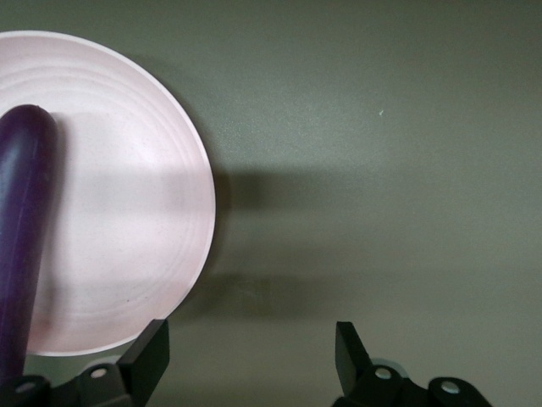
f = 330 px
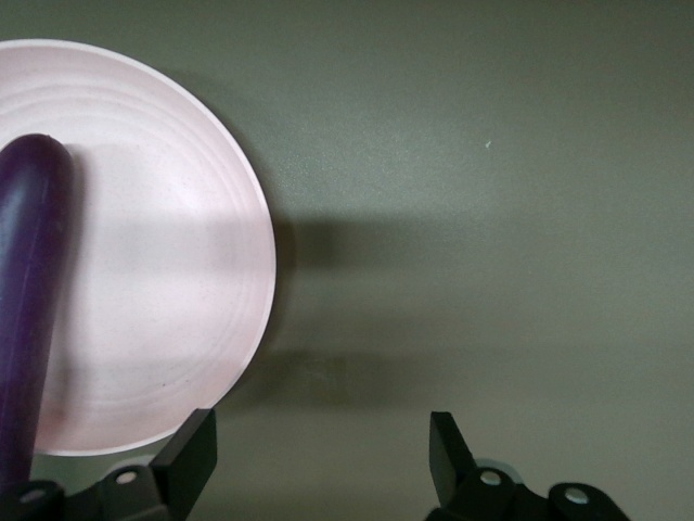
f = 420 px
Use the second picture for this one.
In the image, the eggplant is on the left.
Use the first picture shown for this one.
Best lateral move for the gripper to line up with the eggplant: left.
